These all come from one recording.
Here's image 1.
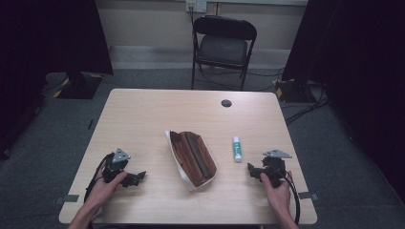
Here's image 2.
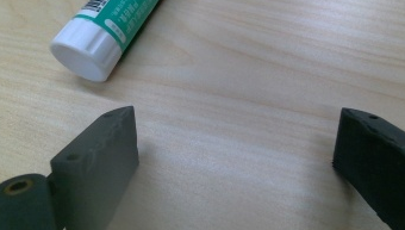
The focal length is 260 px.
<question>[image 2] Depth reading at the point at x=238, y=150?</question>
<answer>approx. 0.109 m</answer>
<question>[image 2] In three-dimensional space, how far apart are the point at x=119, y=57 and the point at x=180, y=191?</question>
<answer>approx. 0.068 m</answer>
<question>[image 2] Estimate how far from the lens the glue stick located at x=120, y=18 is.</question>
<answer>approx. 0.116 m</answer>
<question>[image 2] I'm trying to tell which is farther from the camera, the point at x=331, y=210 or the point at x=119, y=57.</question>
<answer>the point at x=119, y=57</answer>
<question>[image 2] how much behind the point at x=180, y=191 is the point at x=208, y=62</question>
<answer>approx. 0.028 m</answer>
